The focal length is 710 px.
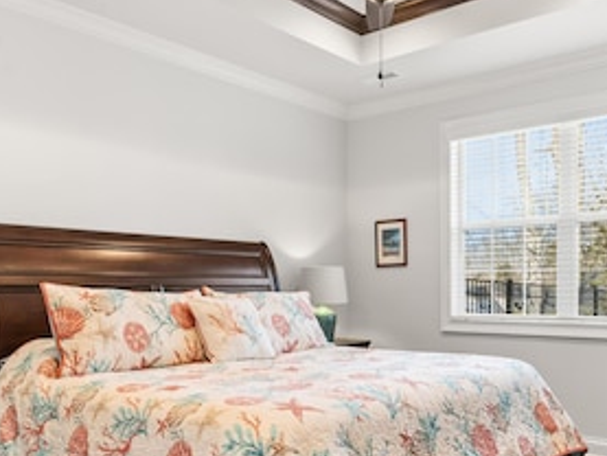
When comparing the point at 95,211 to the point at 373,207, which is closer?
the point at 95,211

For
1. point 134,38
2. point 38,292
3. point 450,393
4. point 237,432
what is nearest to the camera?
point 237,432

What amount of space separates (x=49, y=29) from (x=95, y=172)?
742 millimetres

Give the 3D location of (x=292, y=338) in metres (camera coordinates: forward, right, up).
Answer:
(3.79, -0.05, -0.60)

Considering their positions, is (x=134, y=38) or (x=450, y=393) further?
(x=134, y=38)

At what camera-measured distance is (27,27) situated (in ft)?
12.6

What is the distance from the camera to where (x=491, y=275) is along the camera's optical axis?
15.6 feet

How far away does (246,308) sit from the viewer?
12.1 ft

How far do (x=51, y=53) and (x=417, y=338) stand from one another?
9.64 ft

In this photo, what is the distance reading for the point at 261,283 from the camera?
467cm

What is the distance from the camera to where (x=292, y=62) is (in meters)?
4.65

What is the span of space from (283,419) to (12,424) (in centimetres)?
153

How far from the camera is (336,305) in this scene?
5.17 meters

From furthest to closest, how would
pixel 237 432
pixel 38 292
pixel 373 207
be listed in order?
pixel 373 207 → pixel 38 292 → pixel 237 432

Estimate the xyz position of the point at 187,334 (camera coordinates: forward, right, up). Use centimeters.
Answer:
(345, -55, -52)

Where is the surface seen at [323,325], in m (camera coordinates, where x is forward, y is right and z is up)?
(4.69, 0.14, -0.66)

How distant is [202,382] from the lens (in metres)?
2.62

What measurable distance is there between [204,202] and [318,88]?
1272mm

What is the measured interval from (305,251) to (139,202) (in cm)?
143

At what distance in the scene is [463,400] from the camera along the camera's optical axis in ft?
8.35

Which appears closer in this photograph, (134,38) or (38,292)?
(38,292)

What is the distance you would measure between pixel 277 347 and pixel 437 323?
170 cm

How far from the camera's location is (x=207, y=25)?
410 centimetres
